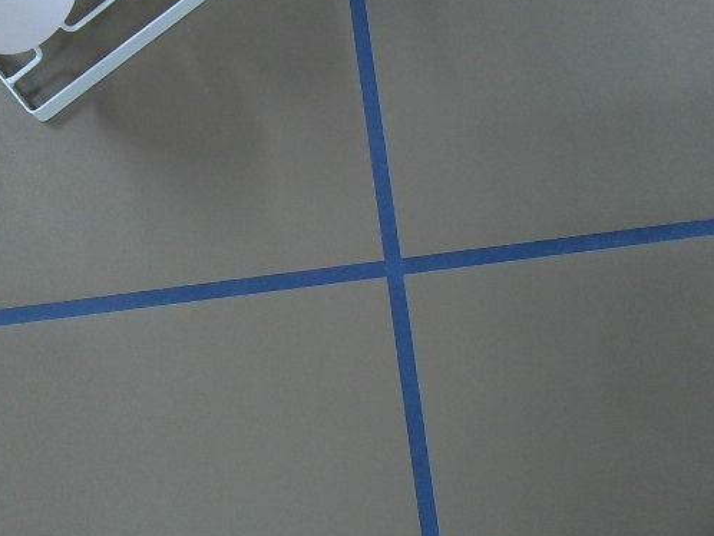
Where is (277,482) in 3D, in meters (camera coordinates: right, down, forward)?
(-0.046, 0.124, 0.384)

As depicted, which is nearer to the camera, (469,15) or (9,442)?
(9,442)

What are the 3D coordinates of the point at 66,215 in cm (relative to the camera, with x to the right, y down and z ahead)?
(-17.9, -3.2, 40.9)

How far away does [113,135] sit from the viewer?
41.6 cm

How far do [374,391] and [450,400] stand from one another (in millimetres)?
45

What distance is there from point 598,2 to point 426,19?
4.26 inches

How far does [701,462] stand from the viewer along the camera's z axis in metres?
0.38

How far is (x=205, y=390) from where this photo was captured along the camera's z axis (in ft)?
1.29

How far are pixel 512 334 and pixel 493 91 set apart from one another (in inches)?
5.92

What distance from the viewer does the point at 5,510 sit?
38.4 centimetres

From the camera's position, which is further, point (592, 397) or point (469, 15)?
point (469, 15)

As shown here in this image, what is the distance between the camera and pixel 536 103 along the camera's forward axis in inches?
16.27

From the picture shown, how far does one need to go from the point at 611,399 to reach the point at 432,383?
0.10 m

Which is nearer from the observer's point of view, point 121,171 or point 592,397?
point 592,397

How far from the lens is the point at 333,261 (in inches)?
15.82

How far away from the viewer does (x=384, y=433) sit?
1.268 ft

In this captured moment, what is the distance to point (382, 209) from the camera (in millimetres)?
405

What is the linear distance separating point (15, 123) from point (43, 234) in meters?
0.07

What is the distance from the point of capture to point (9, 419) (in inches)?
15.43

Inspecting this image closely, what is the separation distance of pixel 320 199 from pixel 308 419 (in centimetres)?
13.2

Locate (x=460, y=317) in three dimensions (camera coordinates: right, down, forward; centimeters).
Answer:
(6.2, 2.9, 39.5)
